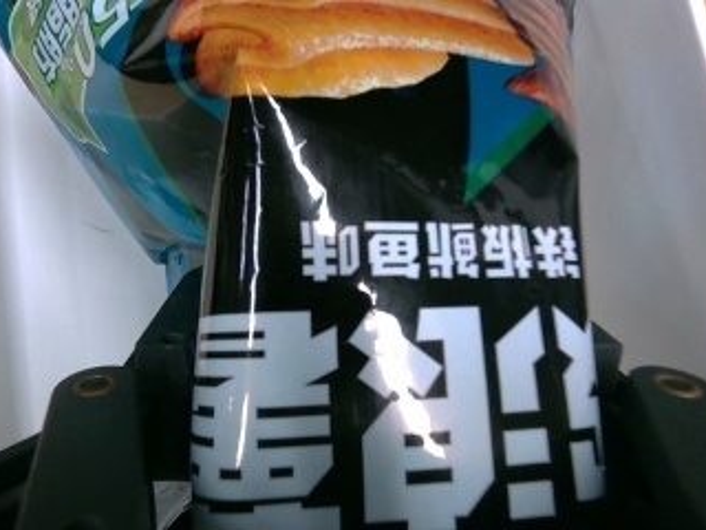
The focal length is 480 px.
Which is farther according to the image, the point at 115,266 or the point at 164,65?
the point at 115,266

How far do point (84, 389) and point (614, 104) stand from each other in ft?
0.517

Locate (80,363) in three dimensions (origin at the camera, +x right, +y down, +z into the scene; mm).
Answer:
(-85, 31, 142)

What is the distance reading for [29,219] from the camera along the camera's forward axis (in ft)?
0.470

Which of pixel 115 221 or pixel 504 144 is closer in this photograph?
pixel 504 144

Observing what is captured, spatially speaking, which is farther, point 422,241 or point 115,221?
point 115,221

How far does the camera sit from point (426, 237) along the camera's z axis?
63mm

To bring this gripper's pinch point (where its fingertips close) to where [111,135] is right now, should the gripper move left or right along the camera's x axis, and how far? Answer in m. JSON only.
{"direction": "left", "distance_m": 0.042}

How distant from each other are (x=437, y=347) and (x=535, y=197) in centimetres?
2.5

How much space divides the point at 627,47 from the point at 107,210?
0.165 meters

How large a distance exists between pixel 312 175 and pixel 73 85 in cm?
4.9

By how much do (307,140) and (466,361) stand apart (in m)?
0.035

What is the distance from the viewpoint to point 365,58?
6.2 centimetres

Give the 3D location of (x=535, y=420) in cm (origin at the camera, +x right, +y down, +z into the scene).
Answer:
(2.3, 2.0, 6.4)

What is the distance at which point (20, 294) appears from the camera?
5.48 inches

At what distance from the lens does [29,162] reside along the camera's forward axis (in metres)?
0.146

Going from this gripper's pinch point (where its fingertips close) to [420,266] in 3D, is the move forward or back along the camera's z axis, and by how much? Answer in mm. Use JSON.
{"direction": "back", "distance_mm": 50}

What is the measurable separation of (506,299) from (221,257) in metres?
0.037

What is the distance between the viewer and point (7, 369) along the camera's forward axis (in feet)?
0.438

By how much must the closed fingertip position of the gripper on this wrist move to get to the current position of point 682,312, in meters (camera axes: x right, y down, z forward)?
(0.090, 0.007, 0.025)

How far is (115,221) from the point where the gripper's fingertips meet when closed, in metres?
0.090

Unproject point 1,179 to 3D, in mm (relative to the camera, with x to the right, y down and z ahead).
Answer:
(-110, -27, 141)

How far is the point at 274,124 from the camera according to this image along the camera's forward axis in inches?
2.35

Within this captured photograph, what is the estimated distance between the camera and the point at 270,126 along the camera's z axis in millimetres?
60

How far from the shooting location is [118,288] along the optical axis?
0.490 ft
